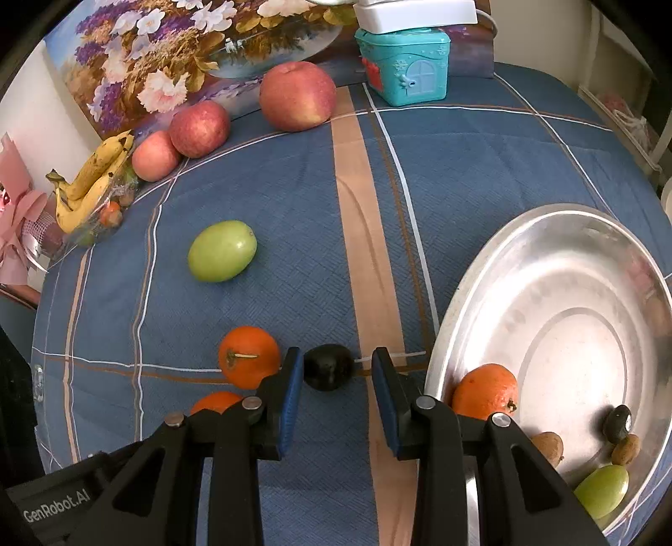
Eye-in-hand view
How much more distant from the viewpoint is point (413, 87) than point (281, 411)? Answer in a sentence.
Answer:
The depth gap between point (281, 411) and the farther point (413, 87) is 113 millimeters.
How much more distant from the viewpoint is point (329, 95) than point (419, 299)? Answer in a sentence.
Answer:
The depth gap between point (419, 299) and the farther point (329, 95) is 52 millimeters.
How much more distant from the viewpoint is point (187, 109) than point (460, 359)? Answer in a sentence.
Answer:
The depth gap between point (460, 359) and the farther point (187, 109) is 102 millimeters.
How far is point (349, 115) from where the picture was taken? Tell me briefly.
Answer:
The depth at point (349, 115) is 213 millimeters.
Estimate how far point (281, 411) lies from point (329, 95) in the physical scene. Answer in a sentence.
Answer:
The direct distance between point (329, 95) and point (281, 411) works out to 249 millimeters.
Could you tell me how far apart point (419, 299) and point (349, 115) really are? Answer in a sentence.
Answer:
The actual distance between point (419, 299) and point (349, 115) is close to 194 millimeters.
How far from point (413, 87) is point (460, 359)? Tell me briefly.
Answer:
The distance of point (460, 359) from point (413, 87) is about 244 millimeters.
